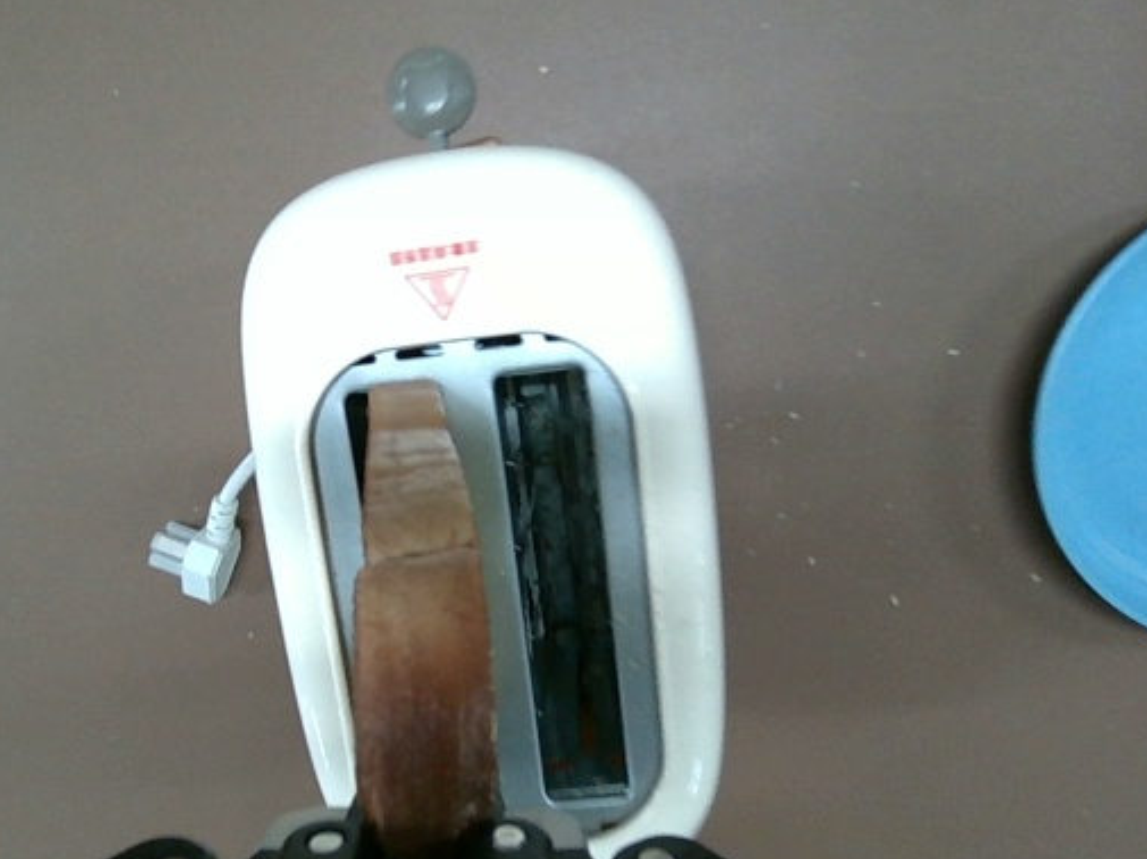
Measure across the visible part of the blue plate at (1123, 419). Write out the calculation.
True size ≈ 15.1 cm
Edges: (1122, 253), (1122, 610)
Size in the image = 610 - 253 = 357 px
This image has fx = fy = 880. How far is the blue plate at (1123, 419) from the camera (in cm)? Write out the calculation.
Depth = focal length × true size / size in the image = 880 × 15.1 / 357 = 37.2 cm
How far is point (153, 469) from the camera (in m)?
0.419
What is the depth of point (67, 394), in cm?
41.6
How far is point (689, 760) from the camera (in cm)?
25.4
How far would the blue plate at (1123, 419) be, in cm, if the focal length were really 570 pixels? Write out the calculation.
Depth = focal length × true size / size in the image = 570 × 15.1 / 357 = 24.1 cm
